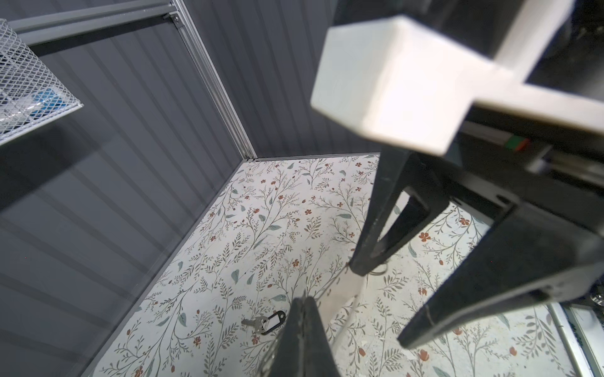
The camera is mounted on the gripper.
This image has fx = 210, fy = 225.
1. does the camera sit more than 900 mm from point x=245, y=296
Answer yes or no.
no
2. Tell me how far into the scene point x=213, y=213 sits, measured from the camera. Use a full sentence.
Seen from the camera, point x=213, y=213 lies at a depth of 621 mm.
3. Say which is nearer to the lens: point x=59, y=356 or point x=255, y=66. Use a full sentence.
Of the two, point x=59, y=356 and point x=255, y=66, the one nearest the camera is point x=59, y=356.
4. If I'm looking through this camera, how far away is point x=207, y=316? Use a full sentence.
The range from the camera to point x=207, y=316 is 405 mm.
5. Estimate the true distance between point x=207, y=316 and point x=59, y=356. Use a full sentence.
In the real scene, point x=207, y=316 and point x=59, y=356 are separated by 271 mm, point to point.
